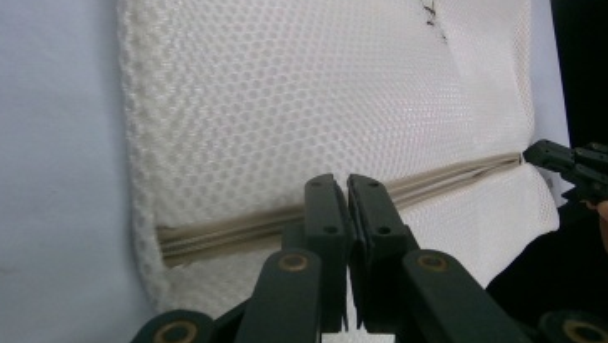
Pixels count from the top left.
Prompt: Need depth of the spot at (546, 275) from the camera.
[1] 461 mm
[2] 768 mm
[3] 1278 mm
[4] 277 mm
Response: [1]

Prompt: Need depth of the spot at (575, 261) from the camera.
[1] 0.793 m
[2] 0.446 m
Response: [2]

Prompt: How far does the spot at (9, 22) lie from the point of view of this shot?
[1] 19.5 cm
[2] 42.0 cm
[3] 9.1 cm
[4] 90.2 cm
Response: [3]

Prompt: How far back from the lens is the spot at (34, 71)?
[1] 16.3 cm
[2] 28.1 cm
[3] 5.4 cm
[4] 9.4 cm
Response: [4]

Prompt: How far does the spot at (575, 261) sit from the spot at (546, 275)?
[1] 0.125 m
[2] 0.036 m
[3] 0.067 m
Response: [2]

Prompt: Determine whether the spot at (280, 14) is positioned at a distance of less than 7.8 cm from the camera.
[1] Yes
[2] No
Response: [2]

